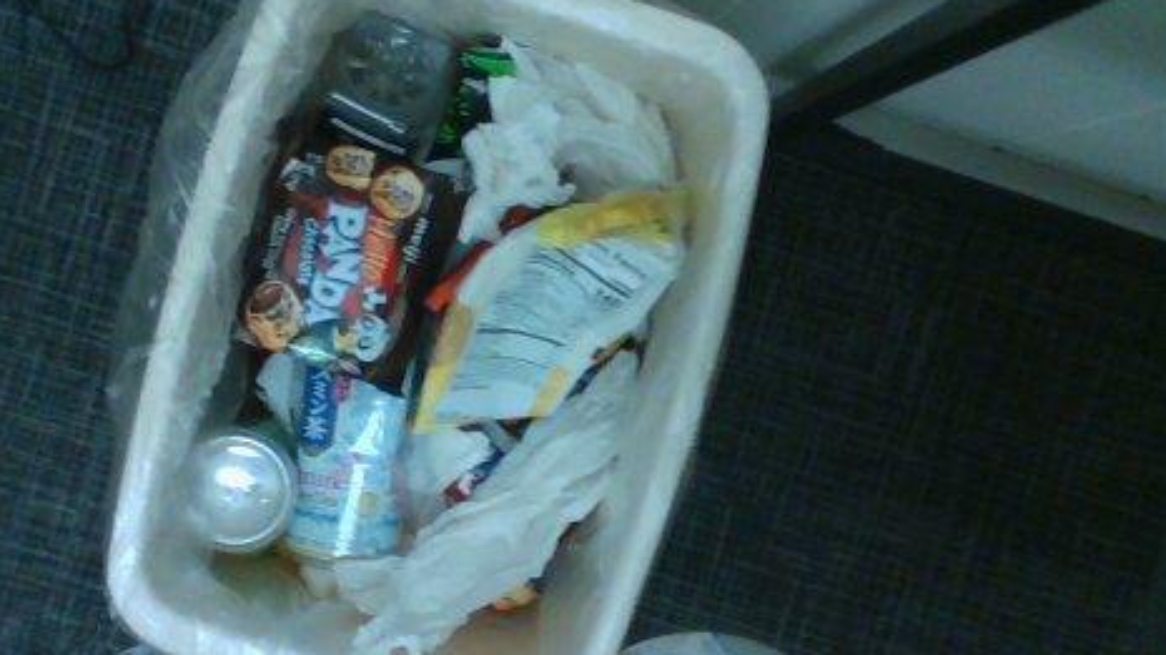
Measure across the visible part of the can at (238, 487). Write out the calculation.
Actual size ≈ 5.5 cm
Edge pixels: (238, 427), (238, 553)
Size in pixels = 553 - 427 = 126 px
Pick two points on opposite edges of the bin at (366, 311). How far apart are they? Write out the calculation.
Actual size ≈ 20.4 cm
Edge pixels: (174, 249), (701, 421)
Size in pixels = √((701 - 174)² + (421 - 249)²) = 554 px
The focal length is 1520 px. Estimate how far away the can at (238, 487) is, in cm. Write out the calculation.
Distance from the camera = focal length × actual size / size in pixels = 1520 × 5.5 / 126 = 66.3 cm
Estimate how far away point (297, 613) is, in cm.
63.0
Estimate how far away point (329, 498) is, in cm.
63.8
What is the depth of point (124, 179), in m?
0.773
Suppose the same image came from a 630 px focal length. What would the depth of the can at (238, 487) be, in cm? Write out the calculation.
Distance from the camera = focal length × actual size / size in pixels = 630 × 5.5 / 126 = 27.5 cm
